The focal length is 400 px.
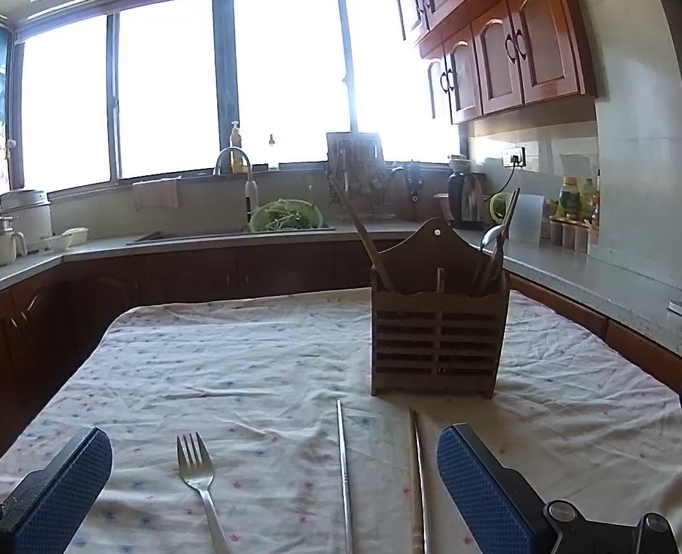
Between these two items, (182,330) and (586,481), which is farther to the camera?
(182,330)

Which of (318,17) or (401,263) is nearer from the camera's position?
(401,263)

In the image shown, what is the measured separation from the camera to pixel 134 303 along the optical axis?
1.368 metres

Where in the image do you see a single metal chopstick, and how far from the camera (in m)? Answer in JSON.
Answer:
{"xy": [346, 489], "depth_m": 0.276}

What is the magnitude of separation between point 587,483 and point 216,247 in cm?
133.2

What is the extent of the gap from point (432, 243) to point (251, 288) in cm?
107.7

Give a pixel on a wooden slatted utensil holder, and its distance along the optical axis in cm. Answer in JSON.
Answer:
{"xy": [437, 335], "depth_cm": 40.6}

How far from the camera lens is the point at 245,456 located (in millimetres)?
312

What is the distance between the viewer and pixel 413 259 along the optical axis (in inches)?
17.93

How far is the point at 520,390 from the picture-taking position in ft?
1.397

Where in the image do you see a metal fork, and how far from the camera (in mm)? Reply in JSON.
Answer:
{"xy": [213, 516], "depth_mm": 237}

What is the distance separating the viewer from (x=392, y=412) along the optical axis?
0.391m

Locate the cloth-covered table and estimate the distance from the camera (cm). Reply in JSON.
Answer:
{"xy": [264, 354], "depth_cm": 52.7}

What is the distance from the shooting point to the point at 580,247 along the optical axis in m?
1.090

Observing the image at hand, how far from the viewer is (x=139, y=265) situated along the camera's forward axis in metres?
1.341

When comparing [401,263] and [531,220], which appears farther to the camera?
[531,220]

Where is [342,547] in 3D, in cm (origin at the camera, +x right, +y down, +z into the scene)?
(0.8, 17.6, 21.9)

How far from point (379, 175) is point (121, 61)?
1.609 m

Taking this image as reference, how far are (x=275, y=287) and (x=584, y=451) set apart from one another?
1.250m

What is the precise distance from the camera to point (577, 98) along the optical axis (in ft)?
3.090

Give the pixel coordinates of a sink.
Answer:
(225, 234)

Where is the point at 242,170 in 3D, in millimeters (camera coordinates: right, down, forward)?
(-463, -523, 1845)
